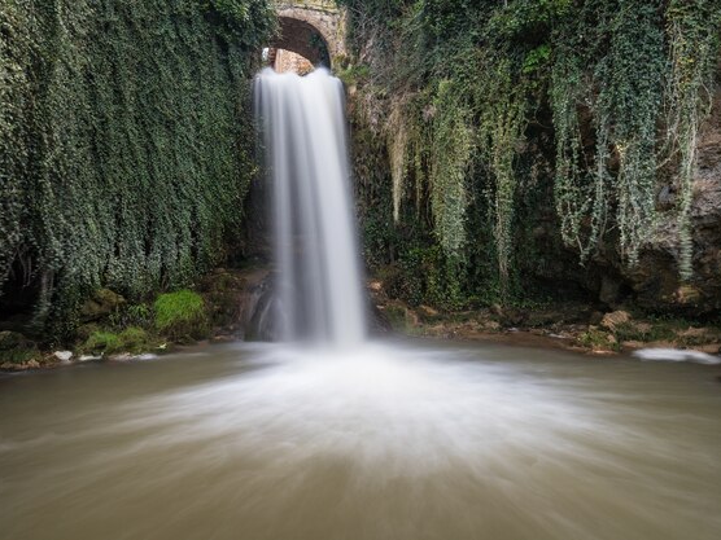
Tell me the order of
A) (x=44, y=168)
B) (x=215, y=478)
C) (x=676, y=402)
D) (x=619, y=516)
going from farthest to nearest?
(x=44, y=168) → (x=676, y=402) → (x=215, y=478) → (x=619, y=516)

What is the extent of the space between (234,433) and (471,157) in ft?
21.8

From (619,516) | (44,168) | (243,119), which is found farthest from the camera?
(243,119)

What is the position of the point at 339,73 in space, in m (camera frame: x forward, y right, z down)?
(11.21, -0.56, -5.34)

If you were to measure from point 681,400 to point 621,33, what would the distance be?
16.9 feet

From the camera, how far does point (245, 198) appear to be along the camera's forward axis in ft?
33.5

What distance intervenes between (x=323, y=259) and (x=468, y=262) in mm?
3225

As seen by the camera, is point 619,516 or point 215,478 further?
point 215,478

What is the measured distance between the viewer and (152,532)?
2.16 metres

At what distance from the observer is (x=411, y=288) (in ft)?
30.1

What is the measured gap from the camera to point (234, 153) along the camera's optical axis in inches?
363

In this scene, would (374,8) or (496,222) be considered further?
(374,8)

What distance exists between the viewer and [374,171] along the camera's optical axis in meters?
9.88

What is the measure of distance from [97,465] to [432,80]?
837cm

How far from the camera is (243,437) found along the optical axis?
3.46 meters

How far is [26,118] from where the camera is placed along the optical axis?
18.1 ft

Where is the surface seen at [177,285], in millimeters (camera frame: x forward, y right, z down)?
(8022, -3483, 294)

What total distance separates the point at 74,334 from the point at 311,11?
10.9 m

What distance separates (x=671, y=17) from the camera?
534 cm

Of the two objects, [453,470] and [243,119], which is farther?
[243,119]

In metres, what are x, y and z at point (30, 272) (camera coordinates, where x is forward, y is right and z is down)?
(6.20, -4.78, 0.04)

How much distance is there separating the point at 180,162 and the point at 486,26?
630 centimetres

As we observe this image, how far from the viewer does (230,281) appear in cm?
892
